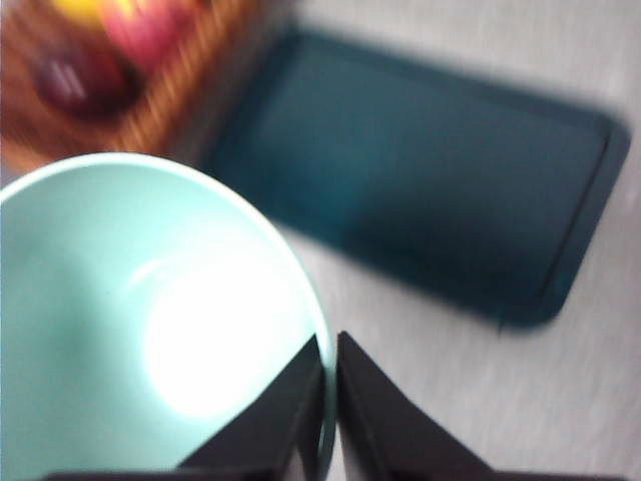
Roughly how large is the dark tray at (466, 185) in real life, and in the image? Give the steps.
Physical span: about 25.5 cm
Edge pixels: (249, 90), (591, 234)
Span in the image = sqrt((591 - 249)^2 + (234 - 90)^2) = 371 px
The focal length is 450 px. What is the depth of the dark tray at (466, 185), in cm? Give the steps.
Distance = focal length * physical span / span in the image = 450 * 25.5 / 371 = 30.9 cm
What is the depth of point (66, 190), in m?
0.135
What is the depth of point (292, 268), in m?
0.117
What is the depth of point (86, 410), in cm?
16.3
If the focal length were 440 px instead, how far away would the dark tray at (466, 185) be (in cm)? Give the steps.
Distance = focal length * physical span / span in the image = 440 * 25.5 / 371 = 30.2 cm
